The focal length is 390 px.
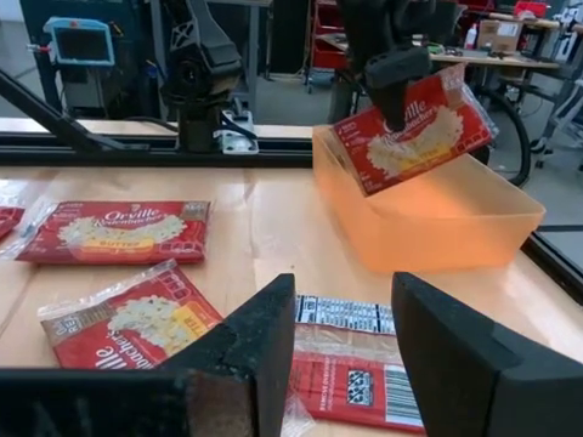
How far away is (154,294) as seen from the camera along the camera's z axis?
1.014 feet

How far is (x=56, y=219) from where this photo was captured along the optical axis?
39.1 centimetres

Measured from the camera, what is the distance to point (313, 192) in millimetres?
508

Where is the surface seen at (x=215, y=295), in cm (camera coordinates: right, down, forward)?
(-6.4, 6.6, 33.5)

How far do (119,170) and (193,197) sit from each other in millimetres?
121

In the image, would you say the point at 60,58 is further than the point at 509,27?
No

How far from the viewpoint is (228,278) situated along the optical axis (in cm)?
35.5

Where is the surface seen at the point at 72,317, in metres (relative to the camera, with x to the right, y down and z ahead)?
(-0.160, 0.072, 0.289)

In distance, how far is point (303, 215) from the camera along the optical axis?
1.505 ft

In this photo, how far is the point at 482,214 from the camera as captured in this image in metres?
0.454

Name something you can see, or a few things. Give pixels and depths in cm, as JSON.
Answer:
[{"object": "label-side packet", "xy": [347, 379], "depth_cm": 26.5}]

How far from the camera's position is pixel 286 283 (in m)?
0.096

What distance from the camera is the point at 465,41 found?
313.5cm

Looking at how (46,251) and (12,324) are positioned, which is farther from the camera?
(46,251)

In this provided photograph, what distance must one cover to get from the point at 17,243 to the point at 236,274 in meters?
0.205

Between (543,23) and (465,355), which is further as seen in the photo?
(543,23)

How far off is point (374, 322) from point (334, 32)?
11.693ft

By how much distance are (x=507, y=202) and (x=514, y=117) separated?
120.29 inches
